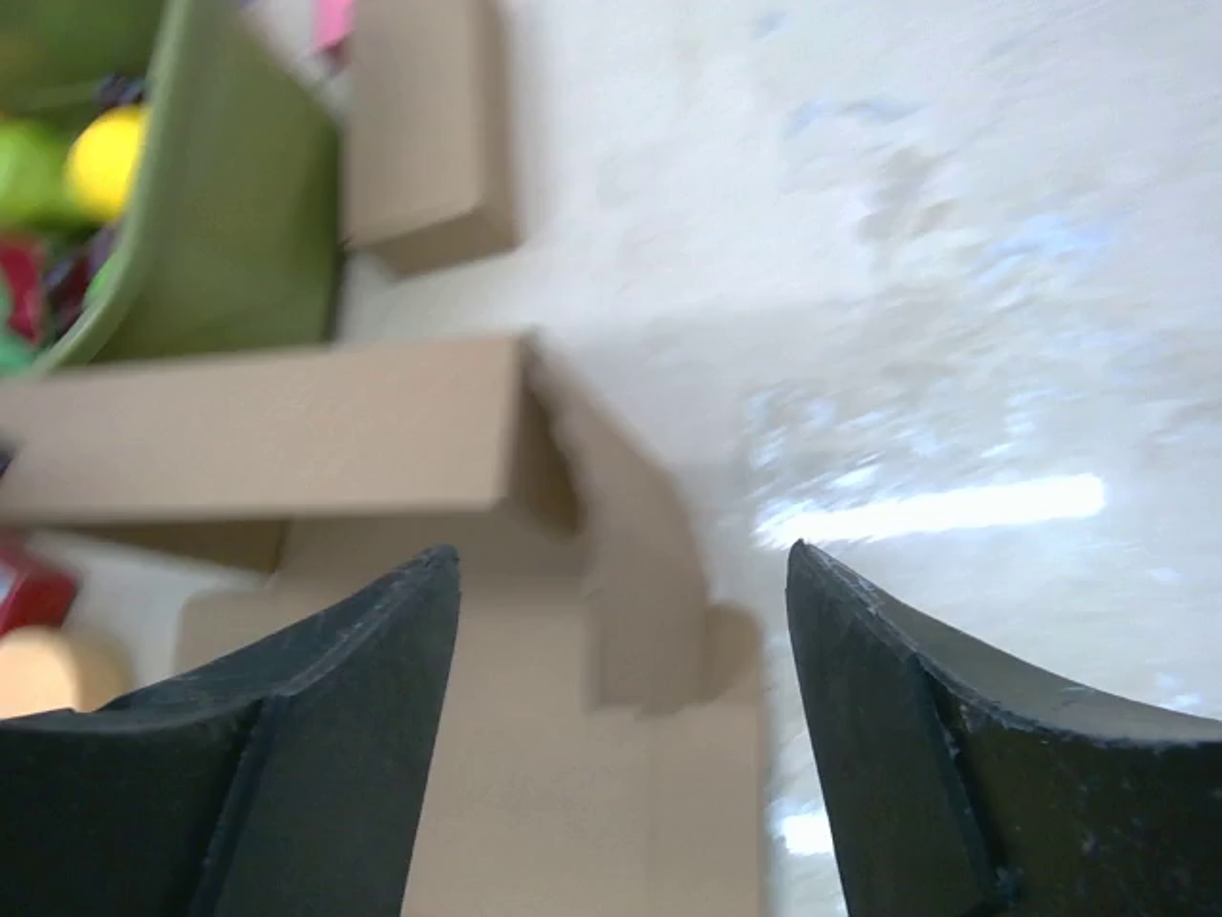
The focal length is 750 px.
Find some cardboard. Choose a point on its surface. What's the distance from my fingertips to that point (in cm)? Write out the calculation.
Where the fingertips would meet: at (619, 560), depth ≈ 14.9 cm
Cardboard: at (426, 153), depth ≈ 43.8 cm
Forward = object depth − fingertip depth = 43.8 − 14.9 = 28.9 cm
Right of the fingertips ≈ -11.6 cm
Down from the fingertips ≈ -20.3 cm
Distance = √(forward² + right² + down²) = √(28.9² + (-11.6)² + (-20.3)²) = 37.2 cm
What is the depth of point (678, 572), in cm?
33.7
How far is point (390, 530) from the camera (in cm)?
45.5
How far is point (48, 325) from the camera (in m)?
0.47
